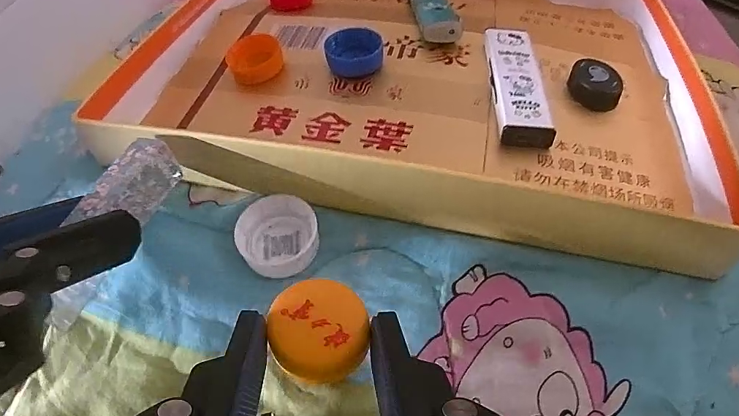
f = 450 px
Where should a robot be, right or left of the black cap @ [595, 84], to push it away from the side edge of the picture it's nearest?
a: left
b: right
b
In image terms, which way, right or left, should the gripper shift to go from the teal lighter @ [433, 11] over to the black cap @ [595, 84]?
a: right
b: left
a
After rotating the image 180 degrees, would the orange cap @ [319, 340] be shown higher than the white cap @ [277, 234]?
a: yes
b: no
a
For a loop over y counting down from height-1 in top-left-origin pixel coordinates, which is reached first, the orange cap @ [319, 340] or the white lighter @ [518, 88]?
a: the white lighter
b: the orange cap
b
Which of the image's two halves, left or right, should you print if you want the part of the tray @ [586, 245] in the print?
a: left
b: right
b
